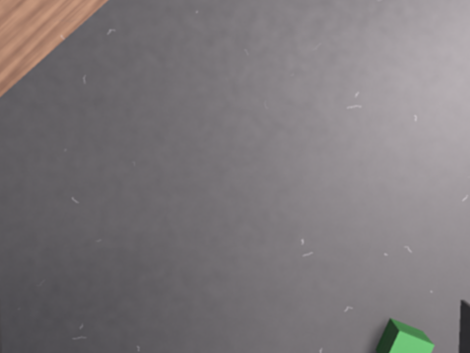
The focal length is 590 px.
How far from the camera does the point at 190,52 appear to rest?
0.339 meters

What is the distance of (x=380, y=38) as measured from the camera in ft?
1.108

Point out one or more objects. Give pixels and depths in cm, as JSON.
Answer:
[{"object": "cube", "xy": [404, 348], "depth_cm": 33.5}]

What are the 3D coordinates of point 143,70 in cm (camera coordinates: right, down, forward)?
(-5.2, -6.1, 34.0)

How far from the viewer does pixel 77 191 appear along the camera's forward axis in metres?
0.348

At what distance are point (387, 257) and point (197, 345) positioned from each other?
12.5cm

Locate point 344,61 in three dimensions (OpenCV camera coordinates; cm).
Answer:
(6.2, -6.5, 33.9)

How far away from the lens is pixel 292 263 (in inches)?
13.86

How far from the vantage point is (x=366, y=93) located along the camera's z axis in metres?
0.341

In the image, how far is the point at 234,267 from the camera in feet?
1.156

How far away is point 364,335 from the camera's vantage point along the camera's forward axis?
0.357 meters

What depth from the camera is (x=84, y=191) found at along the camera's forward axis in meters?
0.348

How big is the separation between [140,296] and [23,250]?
0.074 meters
